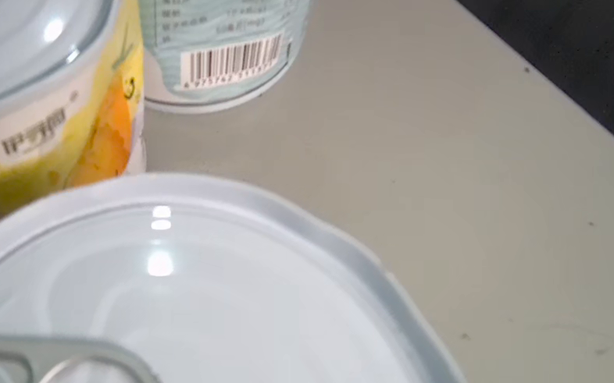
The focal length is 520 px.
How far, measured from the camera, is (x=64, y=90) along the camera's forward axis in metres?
0.09

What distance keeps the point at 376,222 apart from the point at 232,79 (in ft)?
0.18

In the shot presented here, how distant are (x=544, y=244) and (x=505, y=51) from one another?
0.209 ft

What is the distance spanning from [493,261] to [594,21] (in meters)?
0.65

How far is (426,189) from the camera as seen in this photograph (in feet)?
0.54

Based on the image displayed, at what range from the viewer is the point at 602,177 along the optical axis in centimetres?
17.8

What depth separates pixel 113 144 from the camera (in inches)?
4.60

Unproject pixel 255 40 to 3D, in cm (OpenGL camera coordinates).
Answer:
(-1.6, 3.7, -15.3)

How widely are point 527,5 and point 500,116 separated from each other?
645 mm

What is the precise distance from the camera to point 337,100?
175mm

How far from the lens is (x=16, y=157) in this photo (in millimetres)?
85

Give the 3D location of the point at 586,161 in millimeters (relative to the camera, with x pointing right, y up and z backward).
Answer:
(74, 5, -180)

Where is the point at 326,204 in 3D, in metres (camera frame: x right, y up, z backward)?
(0.004, -0.004, -0.155)

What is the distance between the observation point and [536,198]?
0.17m

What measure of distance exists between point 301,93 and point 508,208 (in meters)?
0.07

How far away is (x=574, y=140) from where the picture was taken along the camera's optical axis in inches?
7.19

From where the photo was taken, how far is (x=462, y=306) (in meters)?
0.15
